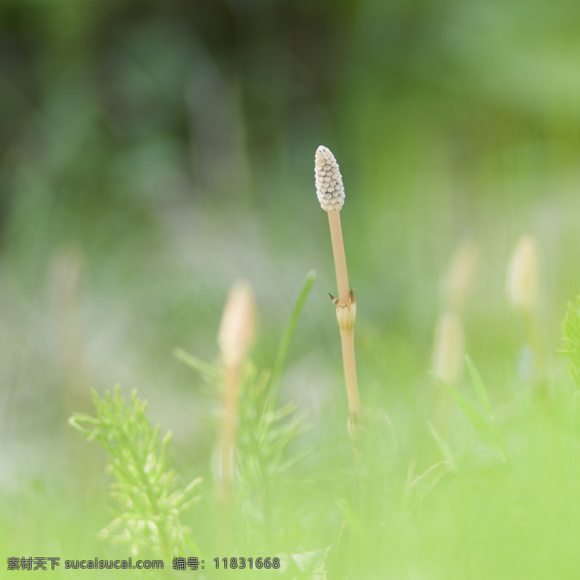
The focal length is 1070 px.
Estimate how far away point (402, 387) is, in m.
0.464
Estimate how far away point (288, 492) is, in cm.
41.1
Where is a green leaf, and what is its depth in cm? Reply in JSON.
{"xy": [292, 324], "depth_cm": 39.8}
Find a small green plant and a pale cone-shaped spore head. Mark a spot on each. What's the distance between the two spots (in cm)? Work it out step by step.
Small green plant: at (138, 477), depth ≈ 36.7 cm
Pale cone-shaped spore head: at (237, 325), depth ≈ 38.7 cm
Gap across the image ≈ 6.0 cm
Depth gap = 38.7 − 36.7 = 2.0 cm
Straight-line distance = √(gap across the image² + depth gap²) = √(6.0² + 2.0²) = 6.3 cm
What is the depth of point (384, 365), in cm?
46.6
